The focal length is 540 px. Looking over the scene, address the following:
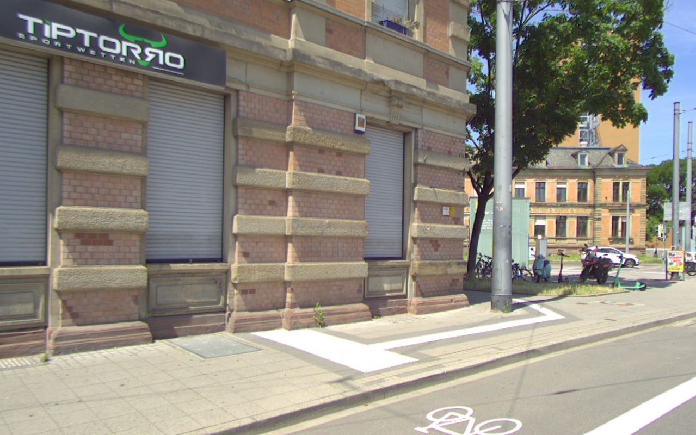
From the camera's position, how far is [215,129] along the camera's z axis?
25.7 feet

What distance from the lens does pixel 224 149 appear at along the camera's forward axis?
7.87m

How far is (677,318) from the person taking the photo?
37.0ft

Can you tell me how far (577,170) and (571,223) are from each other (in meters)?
6.45

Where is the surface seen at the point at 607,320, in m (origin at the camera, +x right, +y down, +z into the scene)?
(4.81, 1.85, 10.00)

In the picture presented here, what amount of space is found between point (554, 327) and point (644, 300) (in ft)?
23.2

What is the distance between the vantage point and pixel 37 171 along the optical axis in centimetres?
629

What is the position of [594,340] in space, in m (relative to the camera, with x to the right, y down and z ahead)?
(3.92, 1.88, 8.53)

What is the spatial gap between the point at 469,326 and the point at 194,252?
174 inches

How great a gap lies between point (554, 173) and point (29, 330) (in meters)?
68.9

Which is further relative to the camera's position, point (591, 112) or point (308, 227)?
point (591, 112)

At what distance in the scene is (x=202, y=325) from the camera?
291 inches

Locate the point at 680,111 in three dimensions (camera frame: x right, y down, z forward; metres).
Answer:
(14.19, -4.32, 23.34)

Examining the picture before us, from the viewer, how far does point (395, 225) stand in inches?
399

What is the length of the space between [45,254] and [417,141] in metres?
6.50

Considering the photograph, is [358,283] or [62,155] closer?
[62,155]

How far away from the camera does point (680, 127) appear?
2332cm

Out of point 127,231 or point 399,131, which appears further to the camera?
point 399,131

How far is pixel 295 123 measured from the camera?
8.19 m

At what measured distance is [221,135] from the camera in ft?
25.9

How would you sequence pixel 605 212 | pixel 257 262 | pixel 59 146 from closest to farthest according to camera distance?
pixel 59 146, pixel 257 262, pixel 605 212

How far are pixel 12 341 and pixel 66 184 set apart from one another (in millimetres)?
1775

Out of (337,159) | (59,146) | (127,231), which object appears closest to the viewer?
(59,146)
